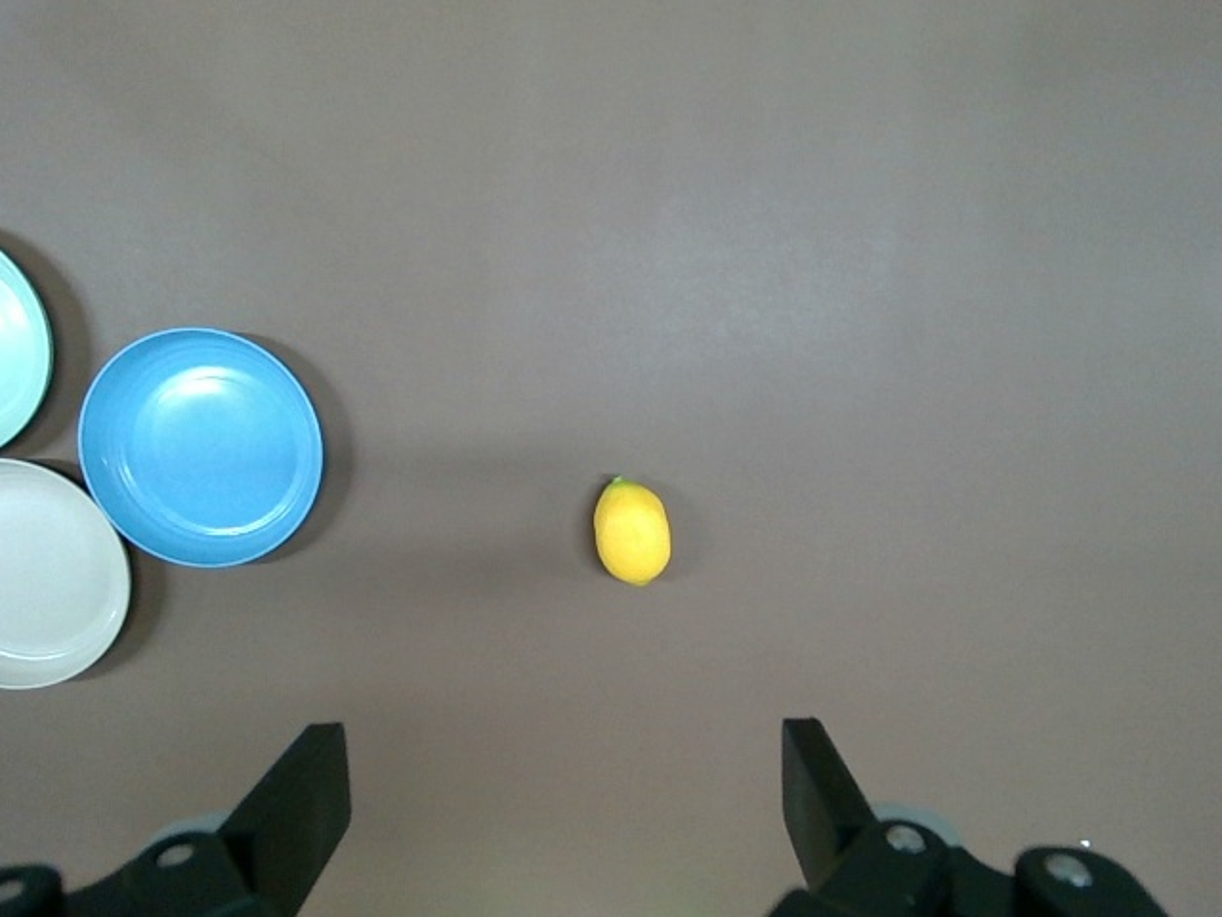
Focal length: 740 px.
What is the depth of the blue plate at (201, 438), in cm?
60.2
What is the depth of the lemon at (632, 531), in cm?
59.3
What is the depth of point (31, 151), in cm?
58.6
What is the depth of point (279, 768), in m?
0.13
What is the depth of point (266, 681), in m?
0.65
